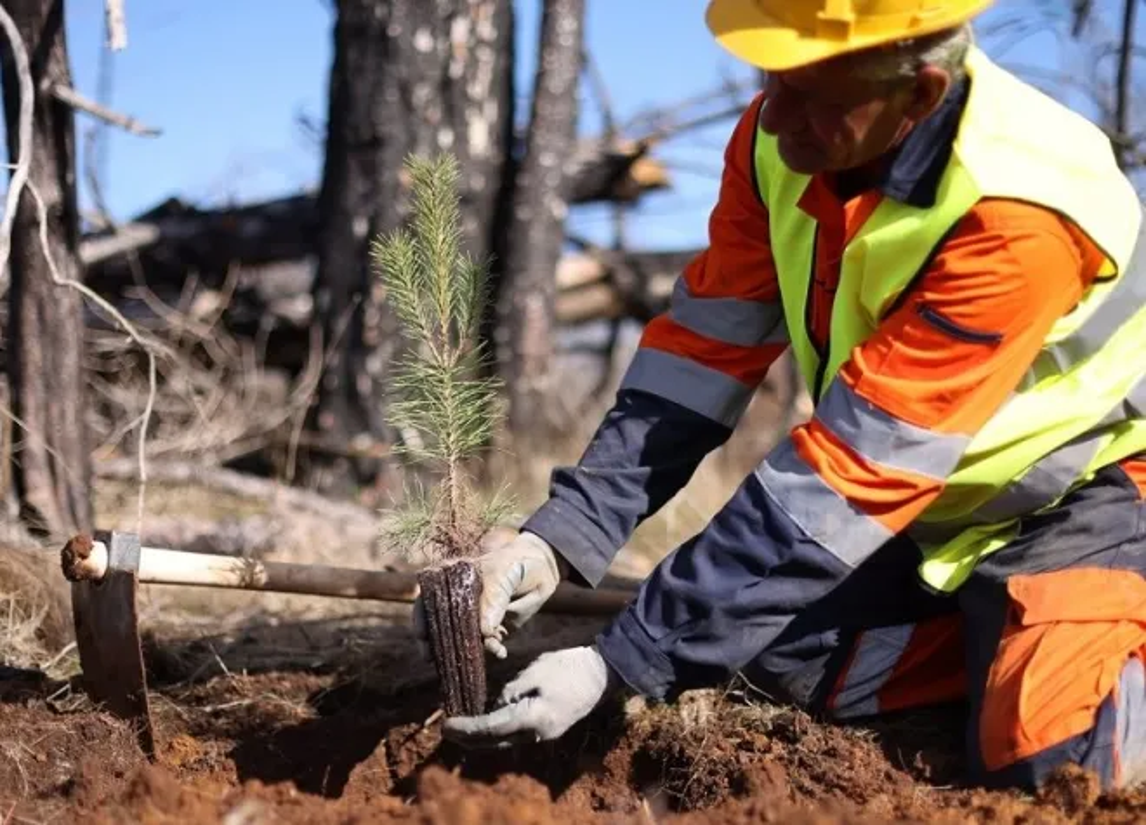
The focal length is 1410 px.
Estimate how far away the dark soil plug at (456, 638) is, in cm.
260.9
